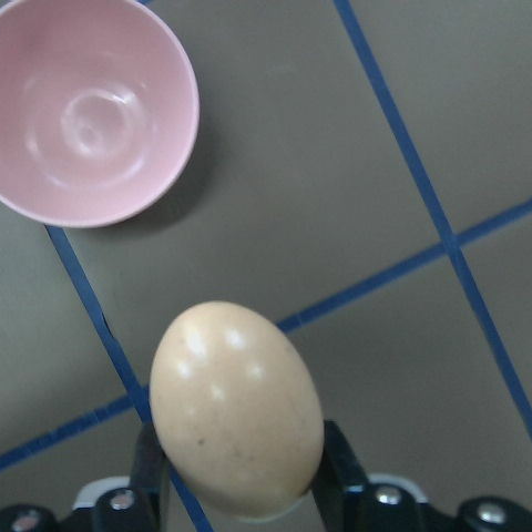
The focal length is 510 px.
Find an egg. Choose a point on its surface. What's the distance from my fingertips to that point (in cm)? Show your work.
Where the fingertips would meet: at (237, 451), depth ~ 16.0 cm
Egg: at (235, 405), depth ~ 13.1 cm
Ahead = object depth - fingertip depth = 13.1 - 16.0 = -2.9 cm
Right of the fingertips ~ -0.3 cm
Down from the fingertips ~ -2.3 cm
Total distance = sqrt(ahead**2 + right**2 + down**2) = sqrt((-2.9)**2 + (-0.3)**2 + (-2.3)**2) = 3.7 cm
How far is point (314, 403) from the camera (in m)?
0.14
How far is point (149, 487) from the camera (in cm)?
12.1
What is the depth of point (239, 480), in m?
0.13
